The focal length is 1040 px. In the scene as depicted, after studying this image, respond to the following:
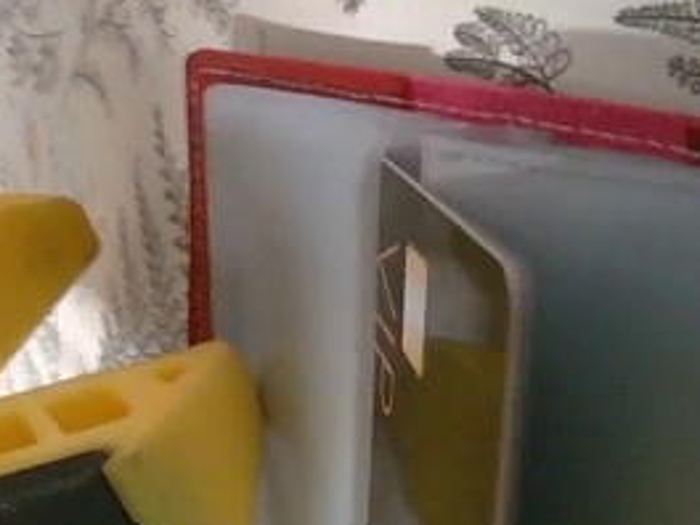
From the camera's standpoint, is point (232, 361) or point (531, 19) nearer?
point (531, 19)

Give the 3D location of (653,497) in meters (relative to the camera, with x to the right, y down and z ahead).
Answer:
(0.025, 0.020, 0.089)

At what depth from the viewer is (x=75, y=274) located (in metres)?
0.231

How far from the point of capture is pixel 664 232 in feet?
0.281

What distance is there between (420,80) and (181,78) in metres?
0.083

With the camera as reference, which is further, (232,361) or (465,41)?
(232,361)

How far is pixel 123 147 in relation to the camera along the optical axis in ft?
0.755

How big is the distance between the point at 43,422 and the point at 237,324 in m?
0.045

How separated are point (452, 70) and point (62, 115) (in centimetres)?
18.3

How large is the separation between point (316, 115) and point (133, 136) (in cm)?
9.4

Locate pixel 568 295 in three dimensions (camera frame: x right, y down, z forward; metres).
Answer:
(0.019, 0.003, 0.094)

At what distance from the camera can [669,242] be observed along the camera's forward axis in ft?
0.280

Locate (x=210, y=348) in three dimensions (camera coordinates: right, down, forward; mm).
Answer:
(-21, 13, 154)

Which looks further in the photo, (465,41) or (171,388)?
(171,388)

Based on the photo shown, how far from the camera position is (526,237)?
0.098 metres

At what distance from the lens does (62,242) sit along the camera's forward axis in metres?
0.227

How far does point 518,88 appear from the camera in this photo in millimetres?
109

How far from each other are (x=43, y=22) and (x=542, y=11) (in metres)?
0.213

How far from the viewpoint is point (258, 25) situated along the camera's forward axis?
163 millimetres

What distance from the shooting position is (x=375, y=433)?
12.2 centimetres

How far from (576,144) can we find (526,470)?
0.103ft
